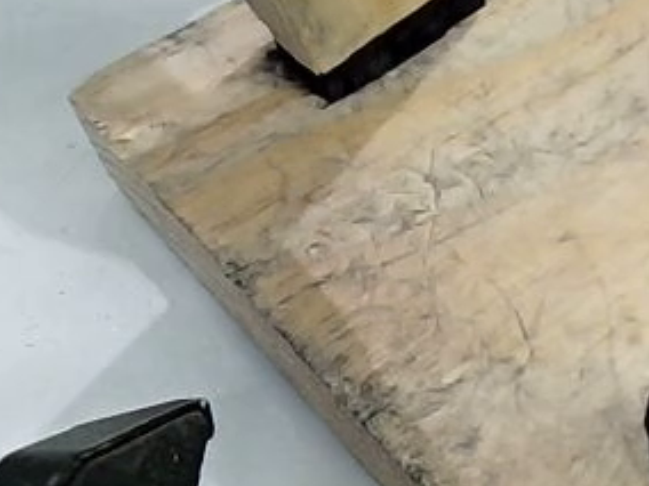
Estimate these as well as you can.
Operator: Which one is less deep in the scene, the spot at pixel (234,44) or the spot at pixel (515,156)?
Robot: That's the spot at pixel (515,156).
Operator: is the spot at pixel (602,10) further away than 3in from cam
Write 1 for yes and 0 for no.
Robot: 1
Operator: camera to the spot at pixel (220,133) distance pls
Round it.
Robot: Close to 5in.
Operator: Which one is closer up, the spot at pixel (410,3) or the spot at pixel (417,475)?
Robot: The spot at pixel (417,475) is closer.
Operator: What's the depth to the spot at pixel (604,459)? Round it.
Robot: About 3in.
Operator: How distant is the spot at pixel (604,459) from the spot at pixel (602,10)? Round it.
Robot: Close to 3in.
